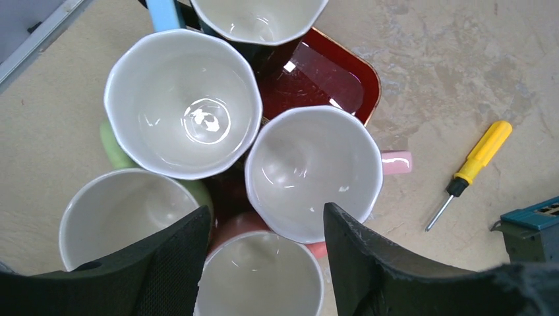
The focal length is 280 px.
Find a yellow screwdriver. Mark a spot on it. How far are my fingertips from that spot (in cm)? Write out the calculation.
Where the fingertips would meet: pixel (268, 208), depth ≈ 14.8 cm
Yellow screwdriver: pixel (500, 131), depth ≈ 29.8 cm
Forward = object depth - fingertip depth = 29.8 - 14.8 = 15.0 cm
Right of the fingertips ≈ 23.8 cm
Down from the fingertips ≈ -5.6 cm
Distance = √(forward² + right² + down²) = √(15.0² + 23.8² + (-5.6)²) = 28.7 cm
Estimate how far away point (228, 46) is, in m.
0.155
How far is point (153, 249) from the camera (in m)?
0.085
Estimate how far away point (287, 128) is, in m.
0.191
